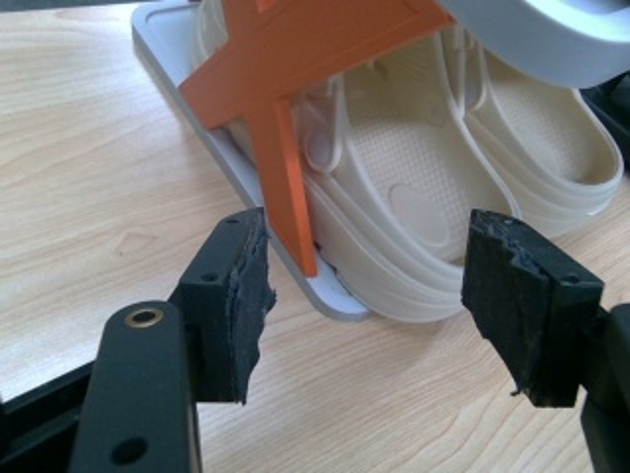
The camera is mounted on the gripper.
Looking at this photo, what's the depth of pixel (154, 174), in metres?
It's 0.242 metres away.
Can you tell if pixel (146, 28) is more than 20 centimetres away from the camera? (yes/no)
Yes
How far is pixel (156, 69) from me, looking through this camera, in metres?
0.280 metres from the camera.
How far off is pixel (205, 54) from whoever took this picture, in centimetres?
Roughly 24.7 centimetres.
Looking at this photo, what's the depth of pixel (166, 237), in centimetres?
22.5 centimetres, roughly.
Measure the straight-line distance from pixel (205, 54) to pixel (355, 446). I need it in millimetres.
I get 224 millimetres.
